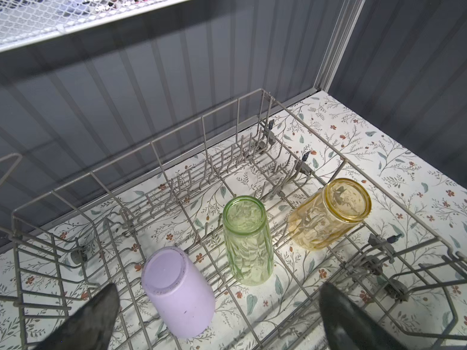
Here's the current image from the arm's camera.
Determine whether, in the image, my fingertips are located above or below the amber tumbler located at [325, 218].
Below
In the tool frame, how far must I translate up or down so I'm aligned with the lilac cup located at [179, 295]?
Down 133 millimeters
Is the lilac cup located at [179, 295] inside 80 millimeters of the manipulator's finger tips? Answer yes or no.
No
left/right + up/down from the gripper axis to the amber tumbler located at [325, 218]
Right 151 millimeters; down 85 millimeters
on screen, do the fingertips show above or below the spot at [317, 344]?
Above
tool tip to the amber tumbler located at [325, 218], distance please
~240 millimeters
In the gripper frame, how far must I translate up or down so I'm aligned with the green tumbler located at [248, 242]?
Down 100 millimeters
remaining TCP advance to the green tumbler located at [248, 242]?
~138 millimeters
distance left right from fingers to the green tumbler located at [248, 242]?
Right 40 millimeters
